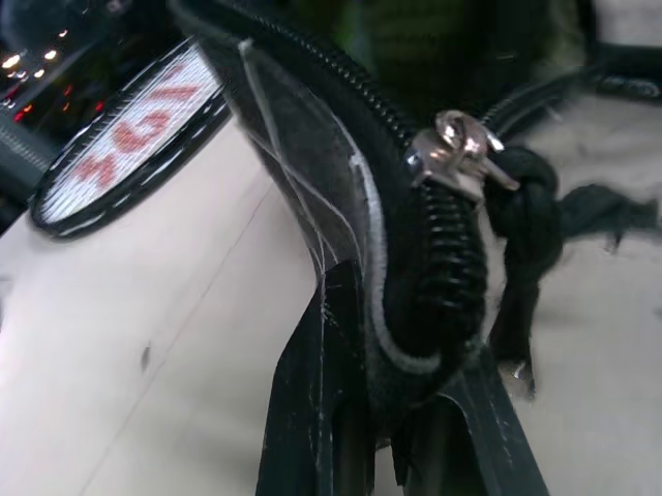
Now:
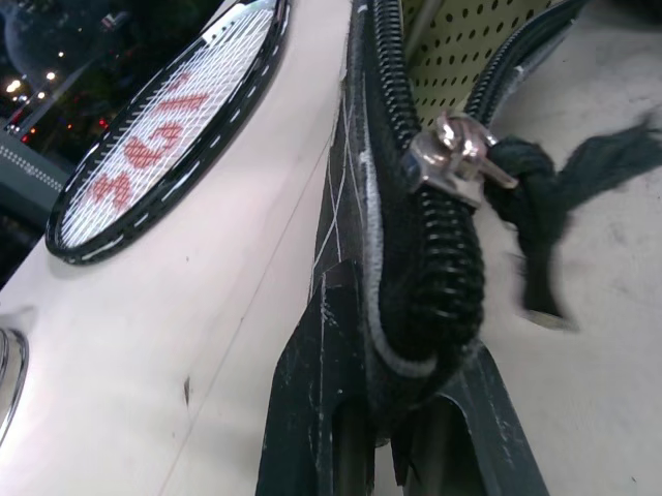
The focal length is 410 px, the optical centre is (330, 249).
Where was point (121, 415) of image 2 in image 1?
[82, 379]
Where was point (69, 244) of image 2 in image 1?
[50, 220]
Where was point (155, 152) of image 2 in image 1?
[141, 139]
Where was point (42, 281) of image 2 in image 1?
[21, 253]
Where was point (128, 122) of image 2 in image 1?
[119, 108]
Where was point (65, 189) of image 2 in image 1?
[51, 168]
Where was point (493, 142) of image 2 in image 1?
on the gripper
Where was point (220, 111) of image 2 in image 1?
[205, 105]
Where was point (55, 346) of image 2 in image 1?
[26, 315]
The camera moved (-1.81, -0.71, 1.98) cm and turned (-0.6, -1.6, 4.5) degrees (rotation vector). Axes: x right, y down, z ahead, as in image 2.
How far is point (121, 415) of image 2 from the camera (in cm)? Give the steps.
In image 1: (82, 379)
Lens distortion: small
Without the rotation = (82, 379) rotated by (0.6, 1.6, -4.5) degrees = (109, 390)
Shift in y = 390 - 415 = -25 px
Pixels from centre = 390 - 249 = 141 px
Depth = (focal length * move down - pixels from centre * move ahead) / shift = (410 * (-0.71) - 141 * 1.98) / (-25) = (-291.1 - 279.18) / (-25) = -570.28 / (-25) = 22.8 cm
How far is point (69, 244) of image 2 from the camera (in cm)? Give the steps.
In image 1: (50, 220)
Lens distortion: small
Without the rotation = (50, 220) rotated by (0.6, 1.6, -4.5) degrees = (65, 237)
Shift in y = 237 - 244 = -7 px, too small to triangulate
Depth by eye ≈ 38.0 cm
